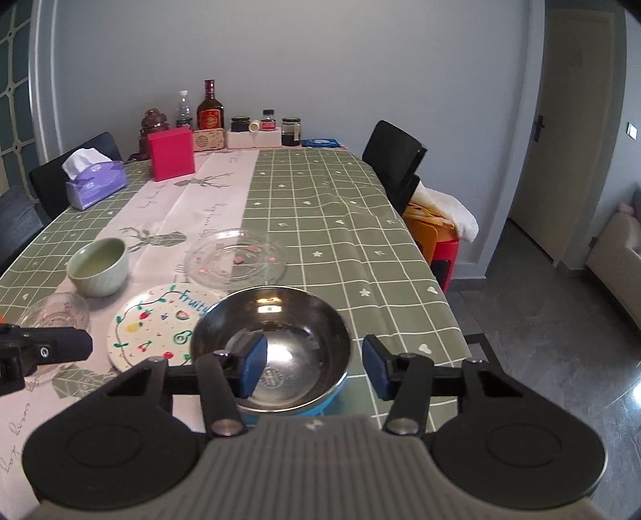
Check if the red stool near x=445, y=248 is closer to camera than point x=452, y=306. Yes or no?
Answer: yes
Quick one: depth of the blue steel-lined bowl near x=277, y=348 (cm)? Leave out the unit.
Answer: 26
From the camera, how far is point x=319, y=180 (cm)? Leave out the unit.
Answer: 71
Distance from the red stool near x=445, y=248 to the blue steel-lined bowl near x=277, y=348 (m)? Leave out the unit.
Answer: 0.90
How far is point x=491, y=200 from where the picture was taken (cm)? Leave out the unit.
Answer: 128
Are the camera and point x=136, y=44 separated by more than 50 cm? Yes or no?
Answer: yes
